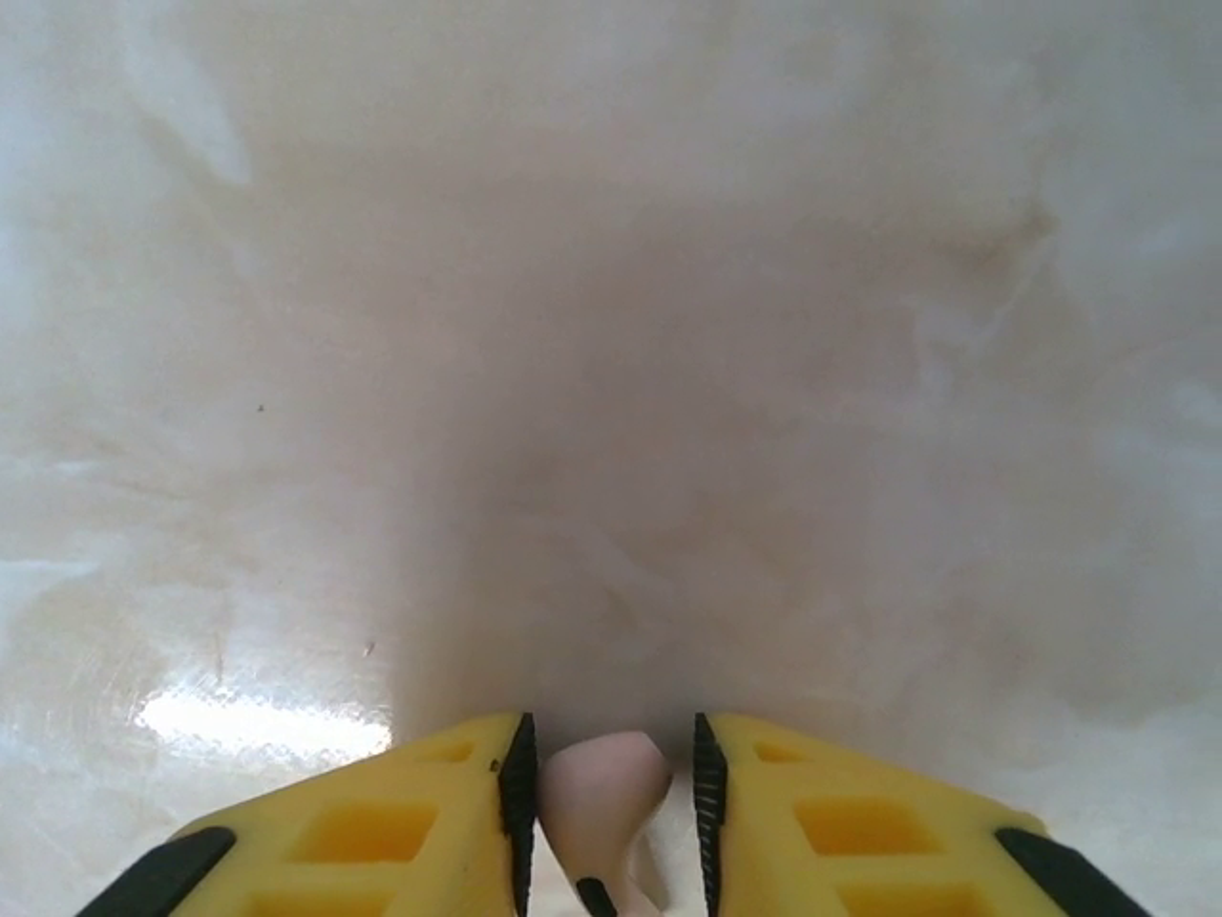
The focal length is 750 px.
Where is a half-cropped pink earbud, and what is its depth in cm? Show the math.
Location: (602, 782)
Edges: (541, 823), (648, 823)
Size in the image = 648 - 541 = 107 px
Physical size ≈ 1.3 cm
Depth = focal length × physical size / size in the image = 750 × 1.3 / 107 = 9.1 cm
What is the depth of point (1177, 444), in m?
0.084
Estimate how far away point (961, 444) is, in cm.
8.4
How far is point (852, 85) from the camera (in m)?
0.077
